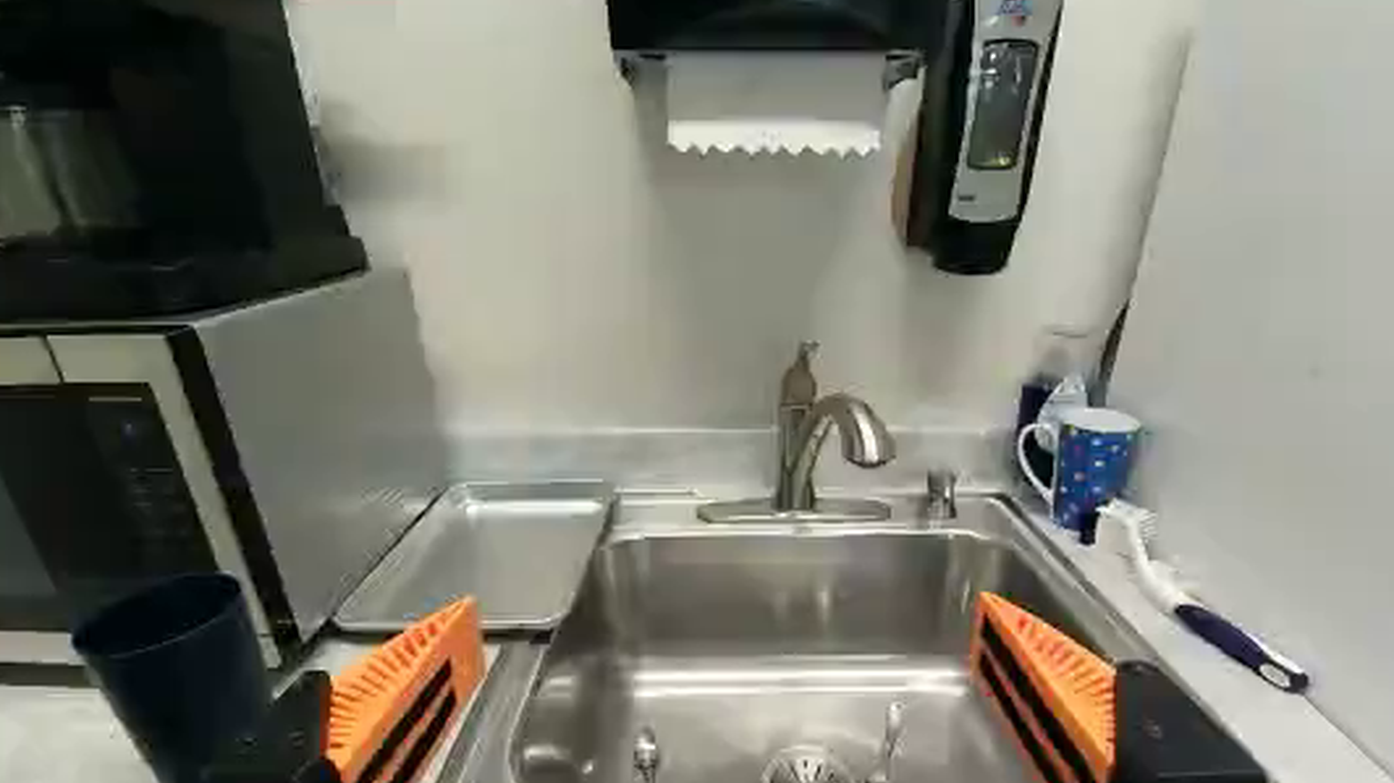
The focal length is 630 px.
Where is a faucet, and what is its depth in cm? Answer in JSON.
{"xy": [810, 417], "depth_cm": 73.0}
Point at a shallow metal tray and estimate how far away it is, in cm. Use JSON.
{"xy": [501, 543], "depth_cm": 78.3}
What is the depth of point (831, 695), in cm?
82.2
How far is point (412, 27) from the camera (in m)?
0.702
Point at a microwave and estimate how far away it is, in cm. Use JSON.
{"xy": [48, 470], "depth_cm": 46.3}
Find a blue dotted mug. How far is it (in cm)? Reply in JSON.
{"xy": [1096, 438], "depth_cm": 74.2}
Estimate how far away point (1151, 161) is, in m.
0.750
